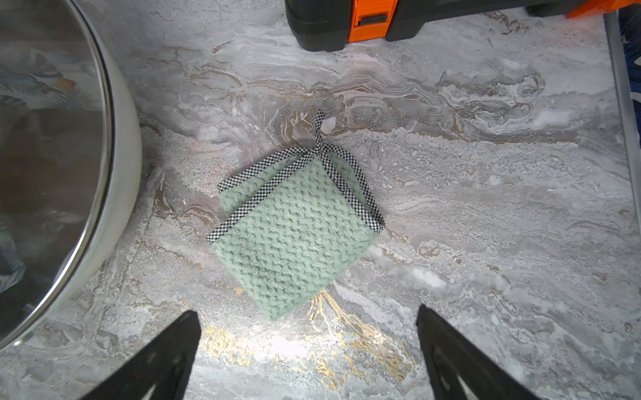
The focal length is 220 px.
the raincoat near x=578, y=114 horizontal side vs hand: Raincoat not visible
